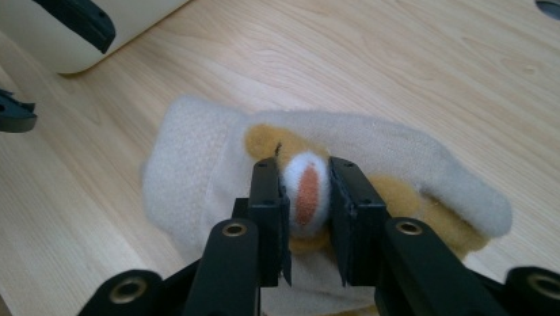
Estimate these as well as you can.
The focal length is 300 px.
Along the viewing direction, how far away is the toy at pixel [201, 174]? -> I'd say 144 mm.
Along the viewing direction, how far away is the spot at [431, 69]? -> I'd say 266 mm.
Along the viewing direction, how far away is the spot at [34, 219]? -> I'd say 225 mm.
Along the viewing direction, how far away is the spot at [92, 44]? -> I'd say 170 mm.
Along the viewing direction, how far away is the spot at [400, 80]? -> I'd say 262 mm.
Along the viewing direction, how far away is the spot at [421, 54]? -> I'd say 273 mm.
